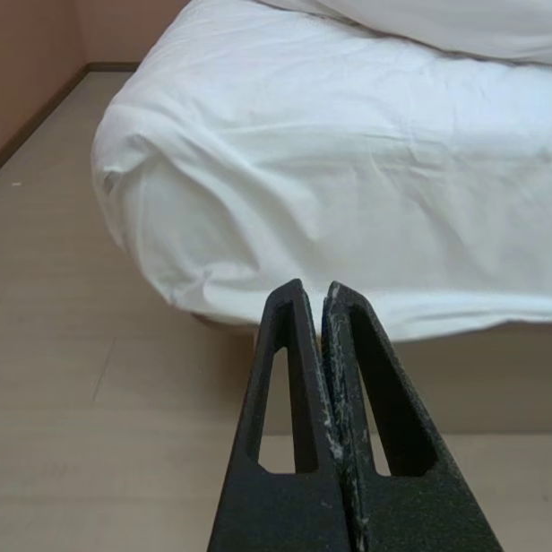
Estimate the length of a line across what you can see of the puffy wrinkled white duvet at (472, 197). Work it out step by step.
True span ≈ 33.0 cm
Edges: (466, 329), (479, 60)
Span in the image = √((479 − 466)² + (329 − 60)²) = 269 px
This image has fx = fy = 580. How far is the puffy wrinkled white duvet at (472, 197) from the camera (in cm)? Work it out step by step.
Distance from the camera = focal length × true span / span in the image = 580 × 33.0 / 269 = 71.2 cm
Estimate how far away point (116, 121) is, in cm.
66.9
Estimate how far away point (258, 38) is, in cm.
82.8
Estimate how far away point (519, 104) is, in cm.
64.6
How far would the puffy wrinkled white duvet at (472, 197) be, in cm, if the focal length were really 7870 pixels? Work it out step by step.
Distance from the camera = focal length × true span / span in the image = 7870 × 33.0 / 269 = 965.5 cm
